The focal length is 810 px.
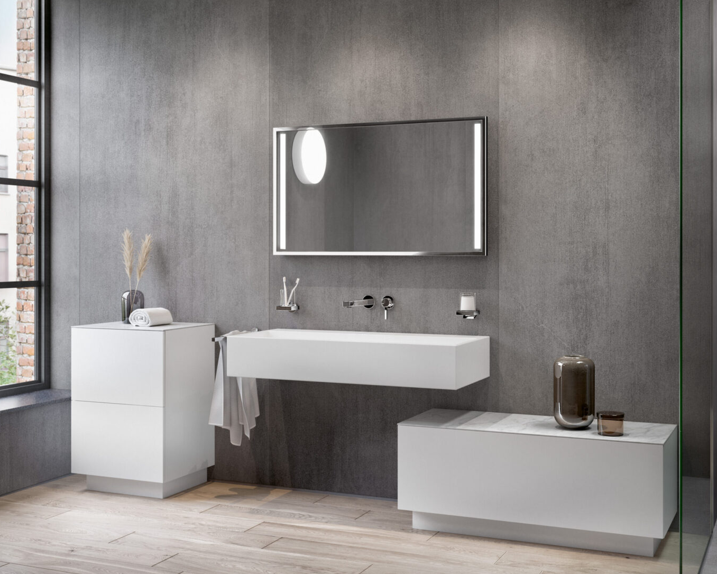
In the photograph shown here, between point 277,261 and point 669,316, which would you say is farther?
point 277,261

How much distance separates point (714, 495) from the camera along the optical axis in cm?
340

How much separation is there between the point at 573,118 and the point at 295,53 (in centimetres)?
153

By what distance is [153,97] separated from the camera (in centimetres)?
472

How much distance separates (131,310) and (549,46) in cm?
264

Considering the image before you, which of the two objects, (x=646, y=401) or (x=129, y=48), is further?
(x=129, y=48)

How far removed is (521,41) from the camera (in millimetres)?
3977

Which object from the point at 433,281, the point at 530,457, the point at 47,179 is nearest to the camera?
the point at 530,457

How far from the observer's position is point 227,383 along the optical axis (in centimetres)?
422

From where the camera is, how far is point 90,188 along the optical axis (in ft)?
16.1

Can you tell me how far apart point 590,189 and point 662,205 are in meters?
0.33

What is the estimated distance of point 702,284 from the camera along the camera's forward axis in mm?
3013

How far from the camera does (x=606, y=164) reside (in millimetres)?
3851

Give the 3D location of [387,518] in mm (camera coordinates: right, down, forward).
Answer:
(140, 1122, 3954)

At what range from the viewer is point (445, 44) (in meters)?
4.10

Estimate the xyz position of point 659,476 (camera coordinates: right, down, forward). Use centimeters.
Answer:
(122, 77, 331)

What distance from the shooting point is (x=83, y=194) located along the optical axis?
491 cm

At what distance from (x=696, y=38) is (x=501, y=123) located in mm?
1243

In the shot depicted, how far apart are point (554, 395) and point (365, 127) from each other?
1672 mm

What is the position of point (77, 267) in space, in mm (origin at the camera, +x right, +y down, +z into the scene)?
(-1711, -120, 4946)

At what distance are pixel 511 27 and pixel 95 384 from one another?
2834mm

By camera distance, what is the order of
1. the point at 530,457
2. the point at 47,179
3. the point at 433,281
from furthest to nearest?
1. the point at 47,179
2. the point at 433,281
3. the point at 530,457

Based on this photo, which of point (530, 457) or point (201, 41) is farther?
point (201, 41)
